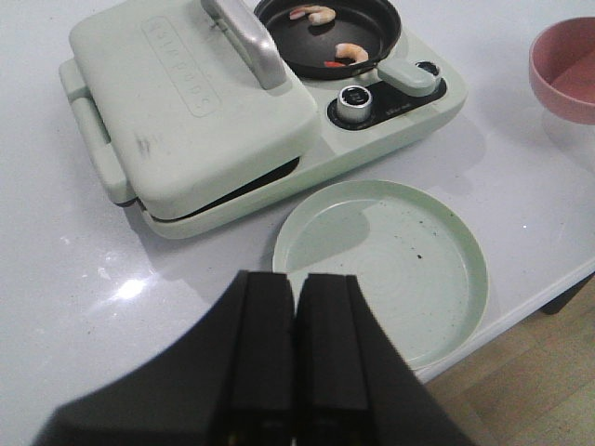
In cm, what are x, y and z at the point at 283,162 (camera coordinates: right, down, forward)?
(-1.3, -3.4, 38.1)

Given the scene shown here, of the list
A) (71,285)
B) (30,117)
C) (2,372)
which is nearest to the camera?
(2,372)

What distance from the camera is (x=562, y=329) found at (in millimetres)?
1167

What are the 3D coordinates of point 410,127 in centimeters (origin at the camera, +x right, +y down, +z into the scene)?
(10.9, -7.3, 44.5)

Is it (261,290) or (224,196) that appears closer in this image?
(261,290)

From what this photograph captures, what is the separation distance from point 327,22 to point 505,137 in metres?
0.245

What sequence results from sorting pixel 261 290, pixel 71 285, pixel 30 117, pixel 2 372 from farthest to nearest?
pixel 30 117, pixel 71 285, pixel 2 372, pixel 261 290

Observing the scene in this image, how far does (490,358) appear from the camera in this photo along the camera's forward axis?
1126 millimetres

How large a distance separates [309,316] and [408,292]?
320 millimetres

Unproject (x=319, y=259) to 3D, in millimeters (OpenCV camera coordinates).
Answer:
(19, 52, 416)

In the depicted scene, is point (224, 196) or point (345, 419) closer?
point (345, 419)

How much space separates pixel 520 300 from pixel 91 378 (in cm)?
36.0

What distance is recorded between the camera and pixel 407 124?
1.455 feet

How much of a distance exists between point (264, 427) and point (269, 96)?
33.2 cm

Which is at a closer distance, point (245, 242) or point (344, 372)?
point (344, 372)

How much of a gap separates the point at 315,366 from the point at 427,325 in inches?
12.85

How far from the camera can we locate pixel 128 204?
0.381m

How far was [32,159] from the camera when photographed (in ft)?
1.606

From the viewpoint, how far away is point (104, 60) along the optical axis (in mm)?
427

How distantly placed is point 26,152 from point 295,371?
0.510 meters

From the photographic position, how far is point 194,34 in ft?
1.408

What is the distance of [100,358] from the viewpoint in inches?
14.47

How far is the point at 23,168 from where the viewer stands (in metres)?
0.482
